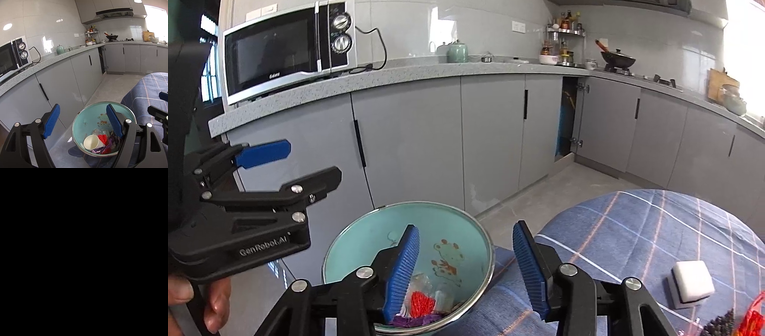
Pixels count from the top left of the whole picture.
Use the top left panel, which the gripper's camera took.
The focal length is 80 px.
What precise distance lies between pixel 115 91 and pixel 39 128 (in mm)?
1383

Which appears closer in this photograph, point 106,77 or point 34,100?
point 34,100

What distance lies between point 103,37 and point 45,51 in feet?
5.583

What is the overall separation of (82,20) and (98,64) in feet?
4.799

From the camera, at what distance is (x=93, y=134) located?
0.342 meters

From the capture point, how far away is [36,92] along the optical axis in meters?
0.476

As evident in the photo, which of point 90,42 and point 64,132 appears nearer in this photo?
point 64,132

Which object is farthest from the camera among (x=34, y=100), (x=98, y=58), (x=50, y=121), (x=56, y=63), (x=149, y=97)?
(x=98, y=58)

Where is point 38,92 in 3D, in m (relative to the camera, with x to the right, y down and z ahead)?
(-0.319, 0.058, 0.494)

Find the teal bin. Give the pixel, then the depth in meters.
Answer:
(81, 124), 0.298 meters

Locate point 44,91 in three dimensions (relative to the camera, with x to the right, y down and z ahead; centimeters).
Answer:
(-29.0, 5.7, 54.0)

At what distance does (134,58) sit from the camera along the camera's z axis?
4.708 feet

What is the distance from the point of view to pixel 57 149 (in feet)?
1.954

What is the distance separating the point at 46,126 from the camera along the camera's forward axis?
0.068 meters

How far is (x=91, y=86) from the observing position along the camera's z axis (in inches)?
47.06

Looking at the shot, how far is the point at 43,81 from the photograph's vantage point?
525 millimetres

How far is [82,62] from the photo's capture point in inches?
37.12

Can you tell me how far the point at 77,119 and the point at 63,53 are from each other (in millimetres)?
552
